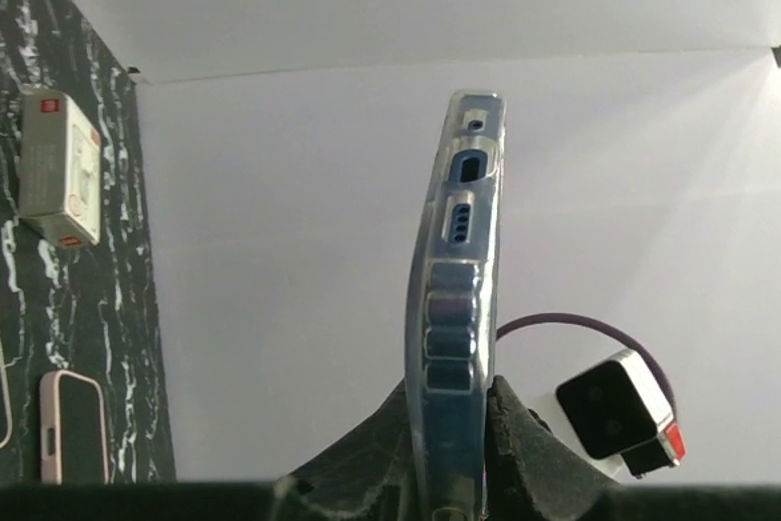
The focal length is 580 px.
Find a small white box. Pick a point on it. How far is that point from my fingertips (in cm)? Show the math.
Where the fingertips would meet: pixel (457, 386), depth ≈ 14.9 cm
Small white box: pixel (59, 165), depth ≈ 43.5 cm
Forward = object depth - fingertip depth = 43.5 - 14.9 = 28.6 cm
Right of the fingertips ≈ -30.9 cm
Down from the fingertips ≈ -13.3 cm
Total distance = sqrt(forward^2 + right^2 + down^2) = sqrt(28.6^2 + (-30.9)^2 + (-13.3)^2) = 44.2 cm
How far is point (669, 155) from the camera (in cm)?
85.1
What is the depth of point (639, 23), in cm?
80.7
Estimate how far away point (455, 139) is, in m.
0.100
